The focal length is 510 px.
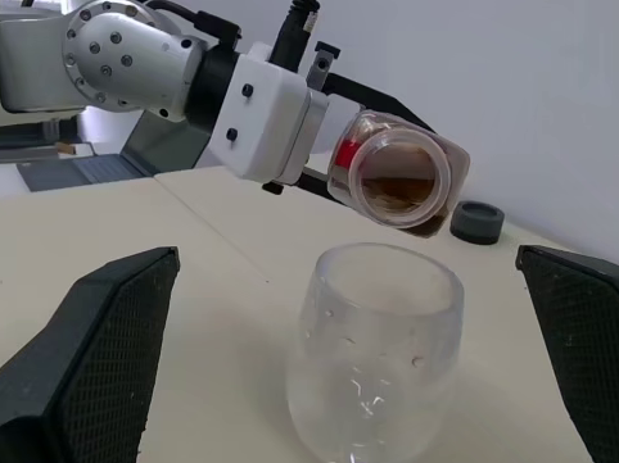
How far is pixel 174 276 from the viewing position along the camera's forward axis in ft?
0.329

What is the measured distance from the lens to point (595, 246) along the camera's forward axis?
62.3 cm

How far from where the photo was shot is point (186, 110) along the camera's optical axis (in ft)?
0.878

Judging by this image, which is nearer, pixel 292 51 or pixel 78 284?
pixel 78 284

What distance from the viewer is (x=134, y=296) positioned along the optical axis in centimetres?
7.8

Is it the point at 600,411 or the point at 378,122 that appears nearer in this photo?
the point at 600,411

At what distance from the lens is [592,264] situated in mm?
86

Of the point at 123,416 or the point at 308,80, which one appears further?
the point at 308,80

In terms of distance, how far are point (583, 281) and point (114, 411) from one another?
0.244ft

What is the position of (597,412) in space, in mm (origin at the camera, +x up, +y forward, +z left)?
(-27, 77, -43)

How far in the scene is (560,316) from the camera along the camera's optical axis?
0.089m

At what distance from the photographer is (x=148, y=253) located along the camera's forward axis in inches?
3.77

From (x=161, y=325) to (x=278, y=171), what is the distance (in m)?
0.131

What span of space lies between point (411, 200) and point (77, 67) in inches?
7.16

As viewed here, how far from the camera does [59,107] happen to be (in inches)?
10.46

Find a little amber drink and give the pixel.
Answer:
(397, 191)

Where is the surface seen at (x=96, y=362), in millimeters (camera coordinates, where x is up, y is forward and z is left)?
(-17, 65, 28)
